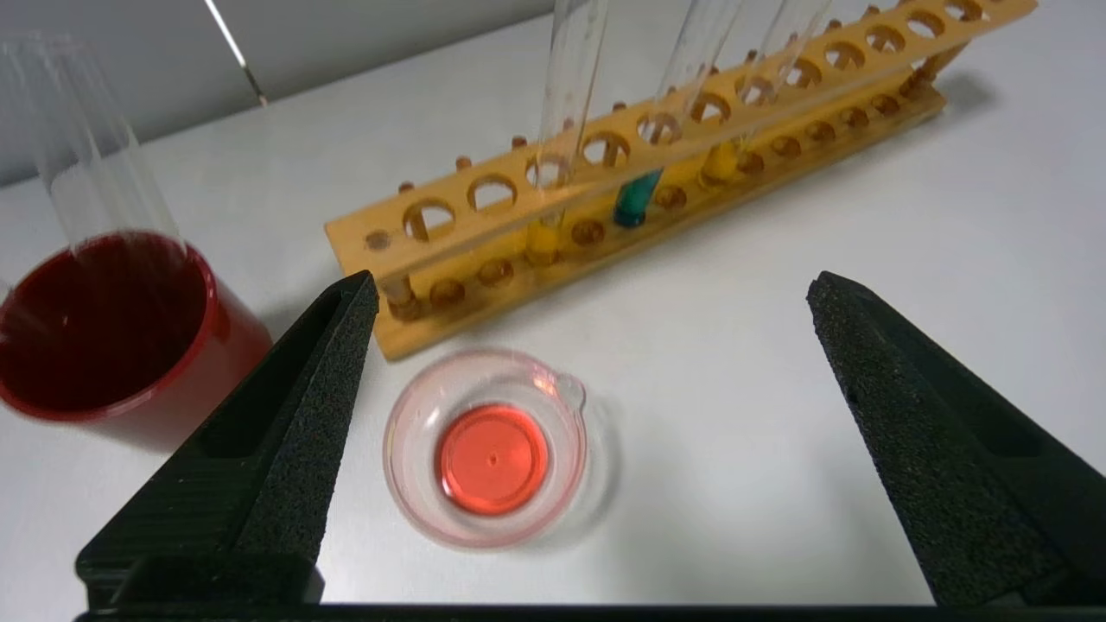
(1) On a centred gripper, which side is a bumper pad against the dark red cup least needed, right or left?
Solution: right
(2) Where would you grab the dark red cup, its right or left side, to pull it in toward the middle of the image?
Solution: right
